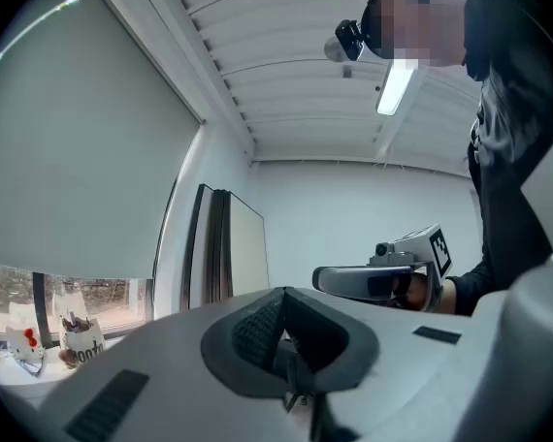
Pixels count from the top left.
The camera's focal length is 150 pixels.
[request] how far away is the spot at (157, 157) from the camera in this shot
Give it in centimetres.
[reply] about 100 cm
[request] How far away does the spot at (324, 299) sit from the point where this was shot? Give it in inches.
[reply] about 3 in
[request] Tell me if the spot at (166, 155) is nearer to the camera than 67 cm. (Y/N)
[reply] N
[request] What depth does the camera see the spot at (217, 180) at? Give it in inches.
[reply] about 61 in
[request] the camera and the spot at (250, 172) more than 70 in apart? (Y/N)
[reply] Y
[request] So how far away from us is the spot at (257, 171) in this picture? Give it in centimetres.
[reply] about 236 cm
